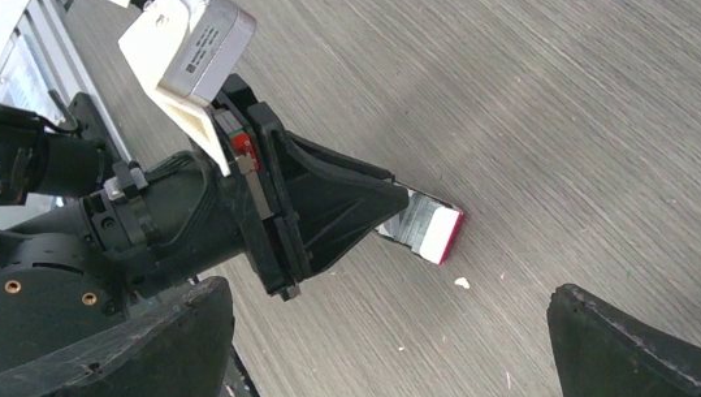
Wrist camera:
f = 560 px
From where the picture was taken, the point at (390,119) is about 402 mm away.
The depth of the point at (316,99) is 448 mm.
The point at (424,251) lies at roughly 354 mm from the camera.
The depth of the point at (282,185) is 270 mm.
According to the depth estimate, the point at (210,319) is 135 mm from the camera.
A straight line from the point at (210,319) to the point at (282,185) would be 140 mm long.
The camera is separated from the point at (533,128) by 336 mm.
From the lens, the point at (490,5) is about 365 mm away.
